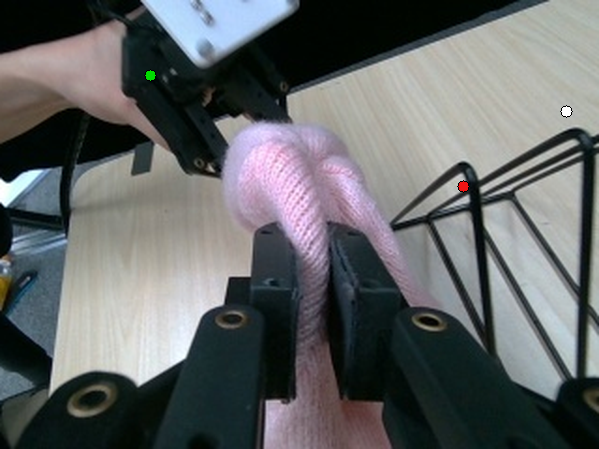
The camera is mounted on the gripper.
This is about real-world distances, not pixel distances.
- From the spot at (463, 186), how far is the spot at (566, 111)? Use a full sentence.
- A string stretched from the spot at (463, 186) to the spot at (566, 111) would measure 11.0 centimetres.
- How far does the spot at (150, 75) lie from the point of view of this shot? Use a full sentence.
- In this image, the depth of the spot at (150, 75) is roughly 20.7 centimetres.
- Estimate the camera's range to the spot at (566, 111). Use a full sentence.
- The spot at (566, 111) lies at roughly 34.9 centimetres from the camera.
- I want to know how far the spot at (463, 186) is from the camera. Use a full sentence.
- From where the picture was taken, the spot at (463, 186) is about 33.0 centimetres away.
